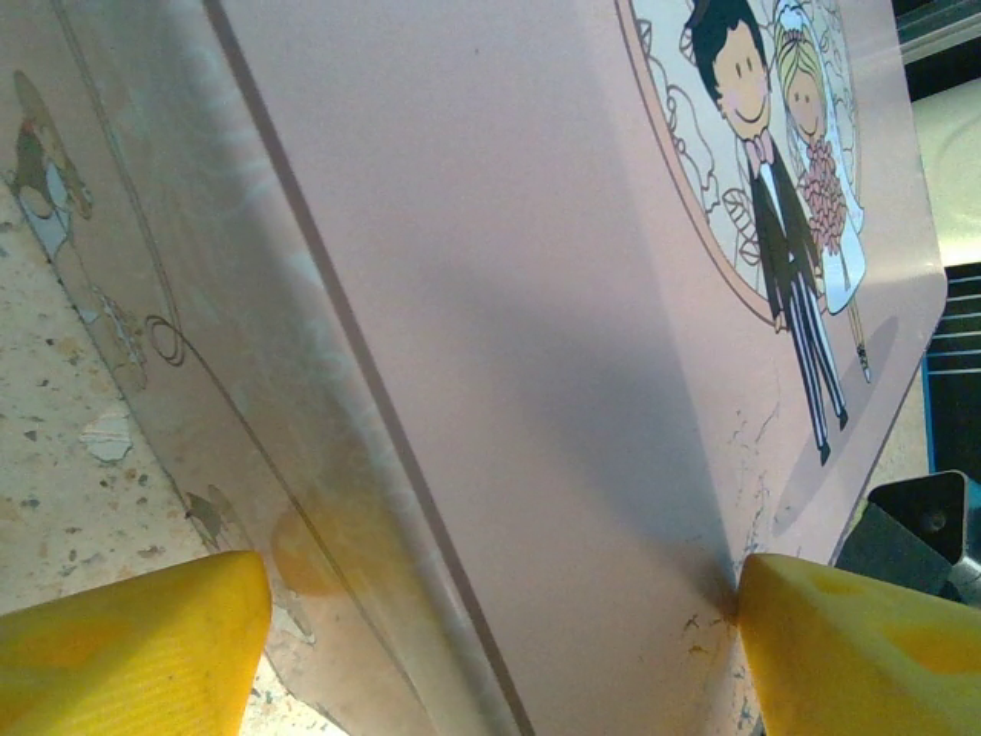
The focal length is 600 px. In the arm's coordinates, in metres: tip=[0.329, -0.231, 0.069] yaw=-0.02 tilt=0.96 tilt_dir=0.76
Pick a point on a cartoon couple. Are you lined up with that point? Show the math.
Cartoon couple: pixel (782, 201)
Where the gripper would land if it went straight down: (498, 586)
Error right in the image ≈ 0.050 m
Error up in the image ≈ 0.069 m
Image right, in the arm's axes = (cos(yaw), sin(yaw)) = (cos(-0.02), sin(-0.02)) = (1.000, -0.020)
Image up, in the arm's axes = (-sin(yaw), cos(yaw)) = (0.020, 1.000)
Move = error right × image right + error up × image up = 0.050 × (1.000, -0.020) + 0.069 × (0.020, 1.000) = (0.051, 0.068) m
New position = tip + move = (0.329, -0.231) + (0.051, 0.068) = (0.380, -0.163) m
Length of the move = √(0.051² + 0.068²) = 0.085 m
Lined up (within 0.02 m)? 0.085 ≥ 0.02, so no
